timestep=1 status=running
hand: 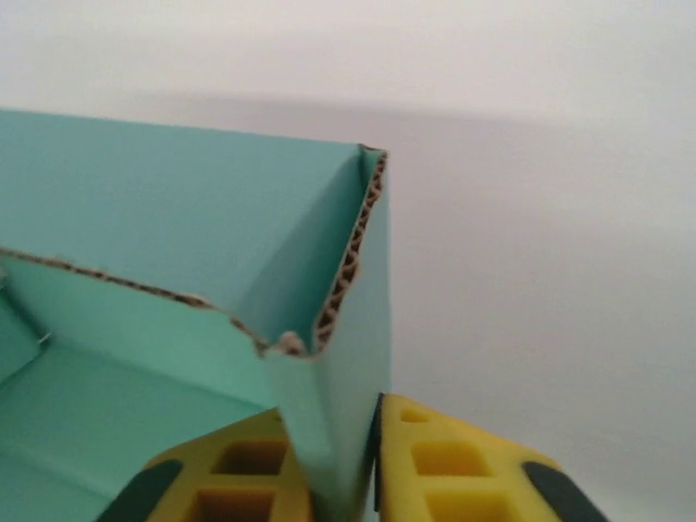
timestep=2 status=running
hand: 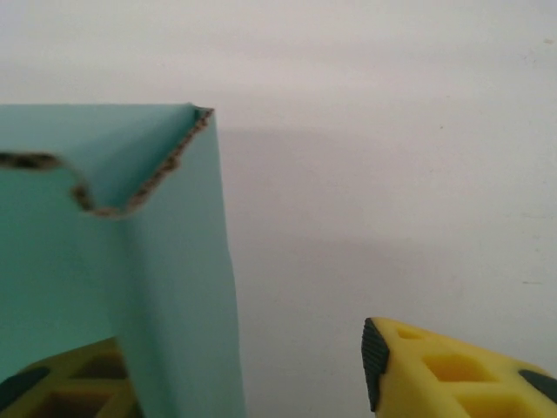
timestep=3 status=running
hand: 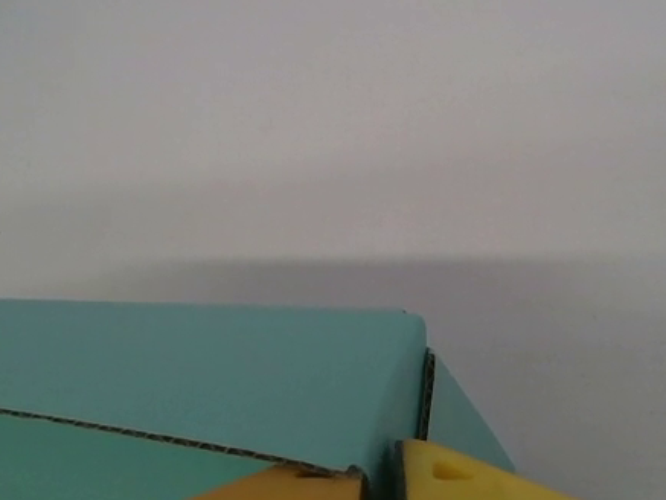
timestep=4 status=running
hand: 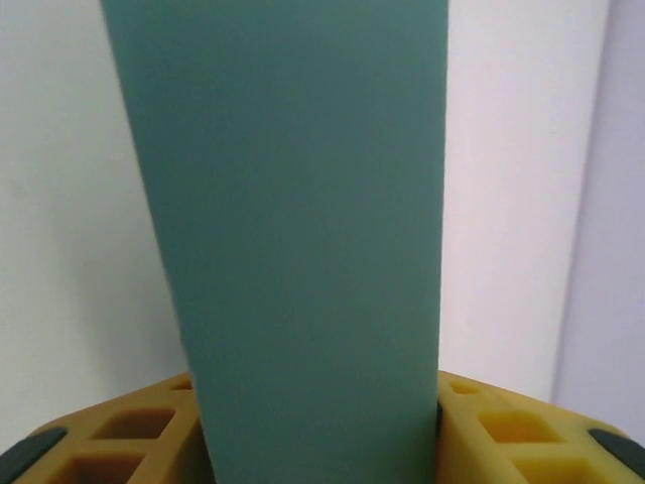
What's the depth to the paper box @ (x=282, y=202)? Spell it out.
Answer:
Two inches
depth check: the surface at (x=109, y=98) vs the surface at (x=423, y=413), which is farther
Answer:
The surface at (x=109, y=98)
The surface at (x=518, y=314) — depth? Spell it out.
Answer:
Sixteen inches
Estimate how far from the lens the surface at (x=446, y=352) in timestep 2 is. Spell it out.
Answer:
Three inches
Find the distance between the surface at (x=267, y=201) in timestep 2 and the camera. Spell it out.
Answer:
Six inches
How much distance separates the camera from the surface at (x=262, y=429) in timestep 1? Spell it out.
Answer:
Three inches
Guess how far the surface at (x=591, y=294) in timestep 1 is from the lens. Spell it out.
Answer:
Six inches
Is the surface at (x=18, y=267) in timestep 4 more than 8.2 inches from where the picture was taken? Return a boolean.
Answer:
False
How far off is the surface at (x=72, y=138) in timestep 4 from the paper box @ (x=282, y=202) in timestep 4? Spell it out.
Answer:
Four inches
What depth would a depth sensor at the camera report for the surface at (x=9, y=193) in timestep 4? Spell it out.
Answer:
Four inches
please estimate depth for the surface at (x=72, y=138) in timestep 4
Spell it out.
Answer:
Four inches
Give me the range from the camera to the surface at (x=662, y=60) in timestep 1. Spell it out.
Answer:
Seven inches
